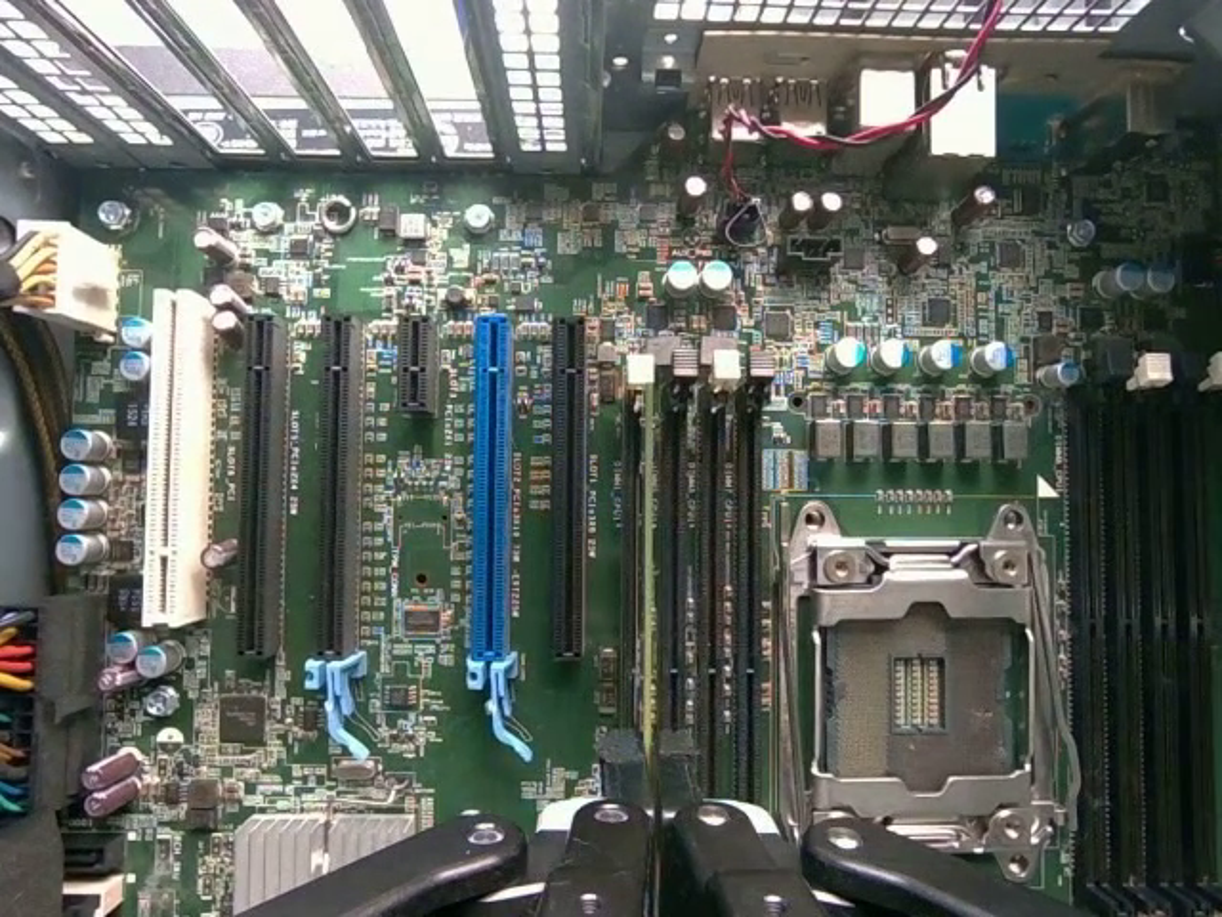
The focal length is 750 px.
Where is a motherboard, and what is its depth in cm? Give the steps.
Location: (499, 476)
Endpoints: (71, 544), (1067, 521)
Apparent span = √((1067 - 71)² + (544 - 521)²) = 996 px
Physical span ≈ 27.2 cm
Depth = focal length · physical span / apparent span = 750 · 27.2 / 996 = 20.5 cm
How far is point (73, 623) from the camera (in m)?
0.187
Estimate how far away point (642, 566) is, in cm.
20.4
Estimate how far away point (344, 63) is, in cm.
16.1
